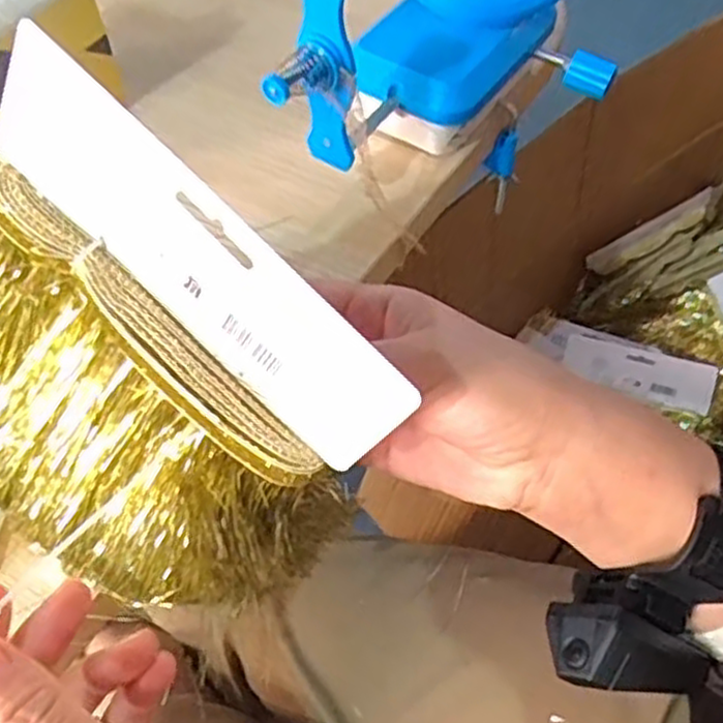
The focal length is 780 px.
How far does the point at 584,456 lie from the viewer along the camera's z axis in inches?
11.07

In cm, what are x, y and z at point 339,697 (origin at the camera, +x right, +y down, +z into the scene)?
(-1.5, 23.4, 53.7)

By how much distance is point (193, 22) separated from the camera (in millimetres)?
664

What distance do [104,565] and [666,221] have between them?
34.50 inches

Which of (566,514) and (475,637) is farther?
(475,637)

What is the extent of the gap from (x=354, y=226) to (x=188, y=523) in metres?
0.253

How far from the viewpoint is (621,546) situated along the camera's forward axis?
304 mm

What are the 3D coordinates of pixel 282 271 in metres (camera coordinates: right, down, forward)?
(-0.024, -0.027, 0.237)

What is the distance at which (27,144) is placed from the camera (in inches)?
10.37

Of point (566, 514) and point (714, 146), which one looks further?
point (714, 146)

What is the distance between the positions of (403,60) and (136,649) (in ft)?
1.316

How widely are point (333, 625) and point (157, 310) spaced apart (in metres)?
0.345

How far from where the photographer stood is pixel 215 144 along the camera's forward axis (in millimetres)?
559

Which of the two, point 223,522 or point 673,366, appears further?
point 673,366

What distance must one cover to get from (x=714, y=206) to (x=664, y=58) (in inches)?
10.94

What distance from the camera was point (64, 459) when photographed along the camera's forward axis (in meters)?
0.305

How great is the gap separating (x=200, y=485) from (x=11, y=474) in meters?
0.088

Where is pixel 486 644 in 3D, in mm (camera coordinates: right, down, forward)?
(81, 184, 504)

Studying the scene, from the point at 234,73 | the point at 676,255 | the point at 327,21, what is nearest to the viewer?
the point at 327,21

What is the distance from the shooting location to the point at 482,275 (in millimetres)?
828

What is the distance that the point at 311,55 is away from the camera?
0.407 m

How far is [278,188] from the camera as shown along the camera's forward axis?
532 millimetres

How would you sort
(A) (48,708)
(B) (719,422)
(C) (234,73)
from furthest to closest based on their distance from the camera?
(B) (719,422)
(C) (234,73)
(A) (48,708)
